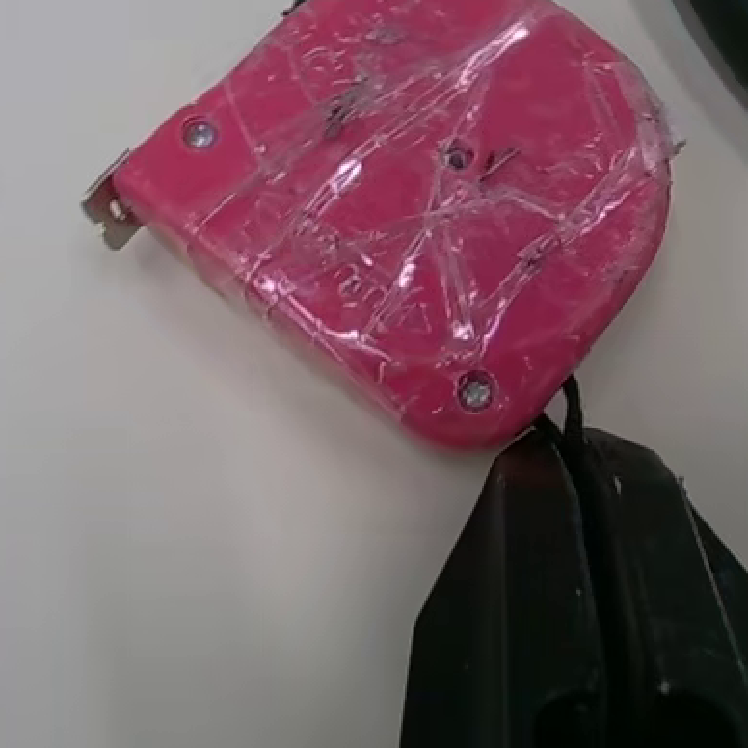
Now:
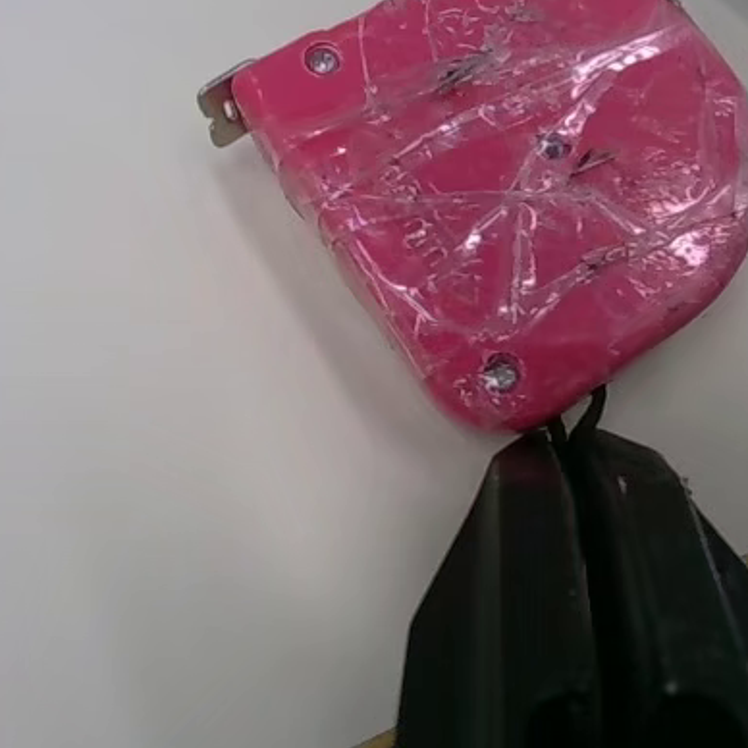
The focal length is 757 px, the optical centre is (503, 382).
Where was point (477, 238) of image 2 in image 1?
moved
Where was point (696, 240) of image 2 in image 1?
moved
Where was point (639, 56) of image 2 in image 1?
moved
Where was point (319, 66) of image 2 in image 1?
moved
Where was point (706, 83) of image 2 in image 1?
moved
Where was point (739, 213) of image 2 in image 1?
moved
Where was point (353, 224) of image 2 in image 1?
moved
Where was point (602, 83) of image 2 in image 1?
moved
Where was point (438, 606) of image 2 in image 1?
on the gripper
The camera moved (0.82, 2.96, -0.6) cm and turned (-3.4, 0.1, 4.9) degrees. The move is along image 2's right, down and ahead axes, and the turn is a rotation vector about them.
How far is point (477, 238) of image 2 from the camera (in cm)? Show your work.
In image 1: it moved, so can't triangulate
Depth by eye ≈ 9.1 cm
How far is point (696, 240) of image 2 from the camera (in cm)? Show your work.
In image 1: it moved, so can't triangulate
Depth by eye ≈ 9.2 cm
